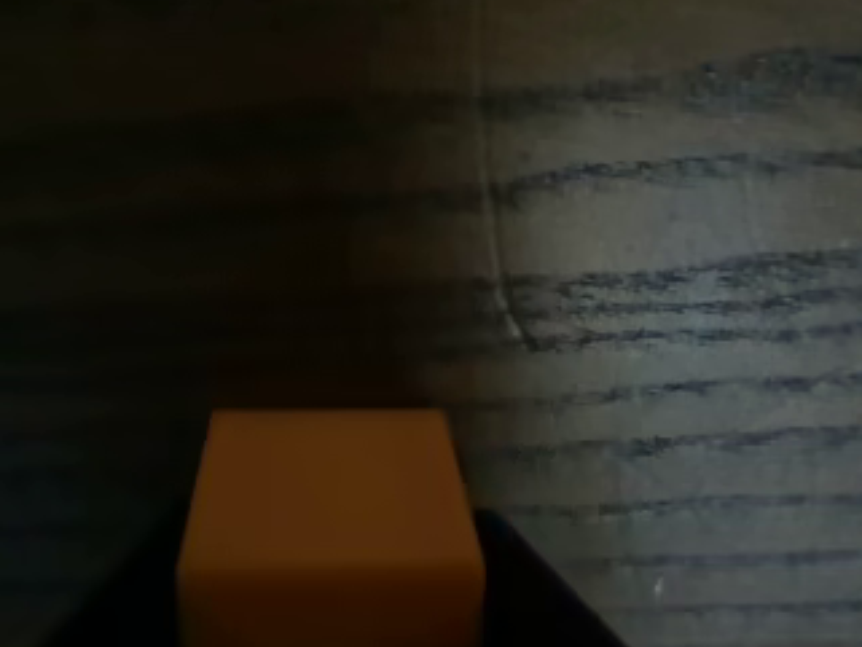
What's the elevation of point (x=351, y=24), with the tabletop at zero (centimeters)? 0.0 cm
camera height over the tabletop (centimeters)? 8.6 cm
